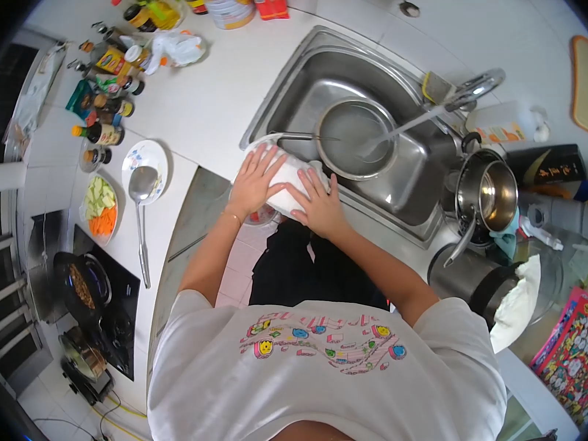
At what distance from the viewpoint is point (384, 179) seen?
2.714 feet

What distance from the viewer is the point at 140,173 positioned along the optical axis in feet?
1.675

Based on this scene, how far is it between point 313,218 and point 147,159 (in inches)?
18.95

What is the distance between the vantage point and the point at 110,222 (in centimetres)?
51.5

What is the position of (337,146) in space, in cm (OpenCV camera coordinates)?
(13.6, -23.1, 67.0)

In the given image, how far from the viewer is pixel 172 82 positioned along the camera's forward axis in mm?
517

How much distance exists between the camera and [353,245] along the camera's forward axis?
1.415 feet

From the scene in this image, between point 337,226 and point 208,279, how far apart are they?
0.920ft

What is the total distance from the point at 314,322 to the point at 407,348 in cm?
12.9

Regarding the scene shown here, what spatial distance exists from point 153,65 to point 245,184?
0.383 metres

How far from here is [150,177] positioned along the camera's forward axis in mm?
523

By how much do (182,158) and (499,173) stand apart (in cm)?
91.8

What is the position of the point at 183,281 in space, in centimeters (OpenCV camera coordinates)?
(-19.6, 10.6, 35.5)

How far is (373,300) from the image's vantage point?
0.460 m

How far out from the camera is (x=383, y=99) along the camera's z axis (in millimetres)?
612

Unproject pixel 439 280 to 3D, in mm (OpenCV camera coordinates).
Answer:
(396, 160, 504)

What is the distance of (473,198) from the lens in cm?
46.3

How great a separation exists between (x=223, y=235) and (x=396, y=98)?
2.115 feet
